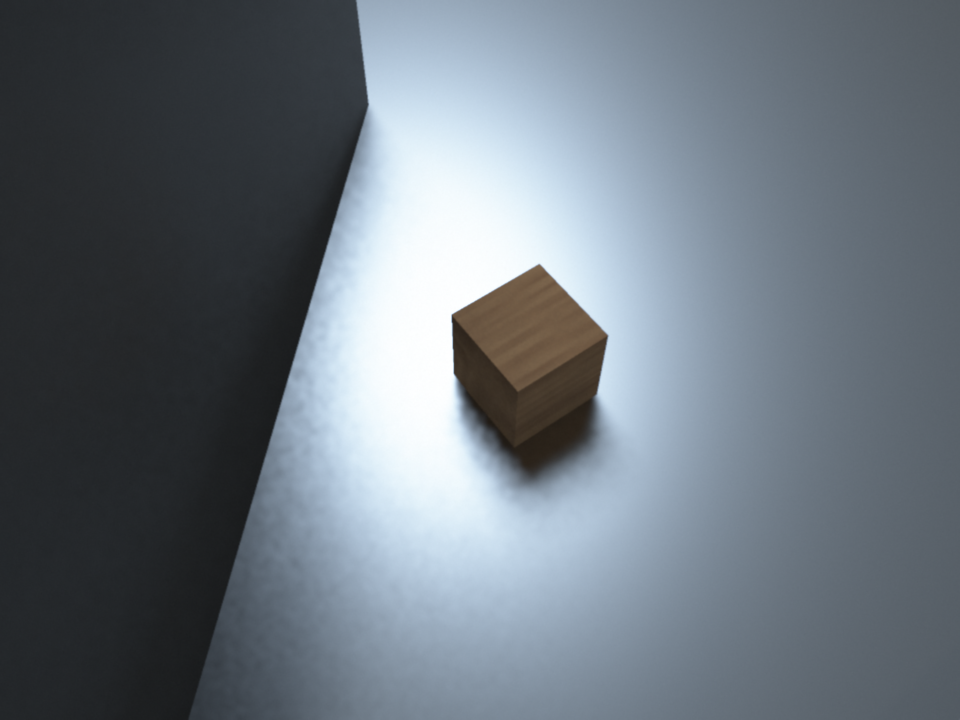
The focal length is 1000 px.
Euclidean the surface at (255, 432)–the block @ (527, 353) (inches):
2.7
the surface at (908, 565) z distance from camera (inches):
9.5
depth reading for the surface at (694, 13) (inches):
14.0
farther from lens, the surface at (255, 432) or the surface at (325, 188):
surface at (325, 188)
